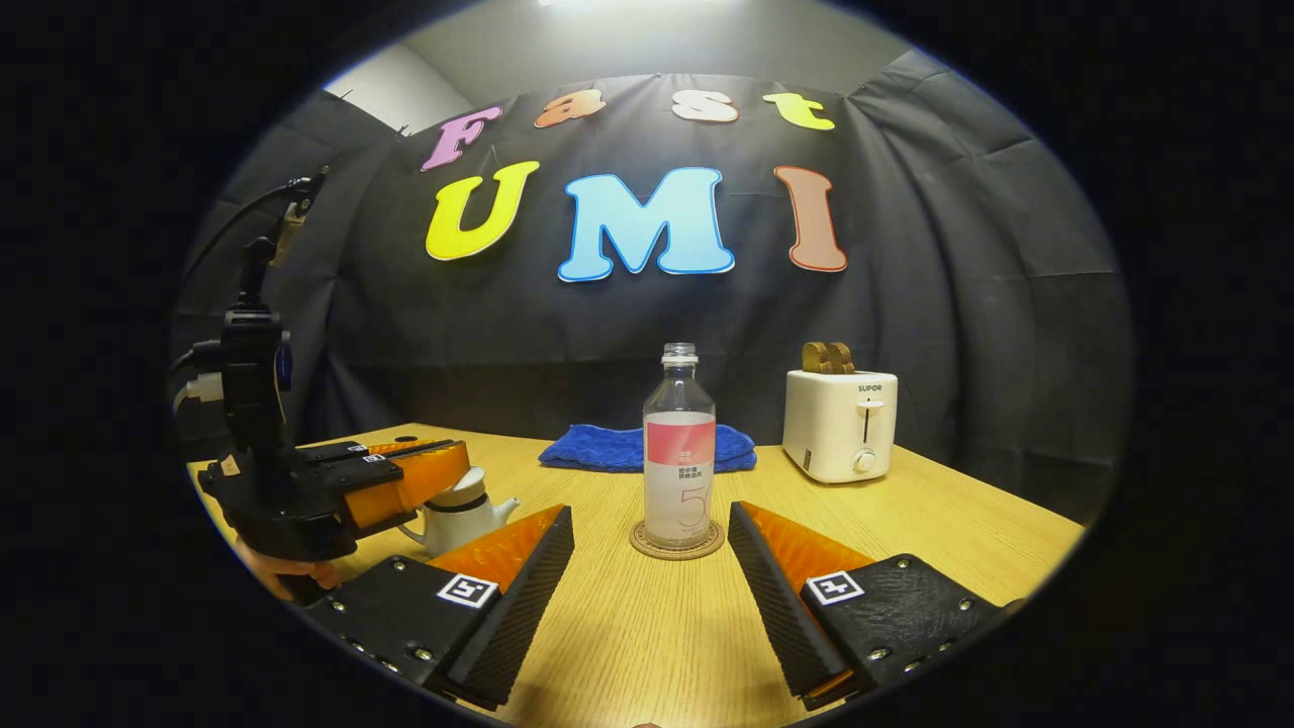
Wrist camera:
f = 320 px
(1) Who is nearer to the camera, the white toaster at pixel (842, 405) or the white teapot at pixel (460, 517)? Reply in plain English.
Solution: When the white toaster at pixel (842, 405) and the white teapot at pixel (460, 517) are compared by distance to the camera, the closer is the white teapot.
(2) Tell me the distance between the camera and the bottle at pixel (680, 405). (Unit: centimeters) Reply in plain English.
Solution: In camera coordinates, the bottle at pixel (680, 405) has a depth of 24.6 cm.
(3) gripper aperture needed for the bottle at pixel (680, 405), in centimeters? Reply in plain English.
Solution: Width-wise, the bottle at pixel (680, 405) comes in at 5.6 cm.
(4) Depth of the round cork coaster at pixel (675, 554) from the viewer, in centimeters? Reply in plain English.
Solution: Seen from the camera, the round cork coaster at pixel (675, 554) lies at a depth of 24.1 cm.
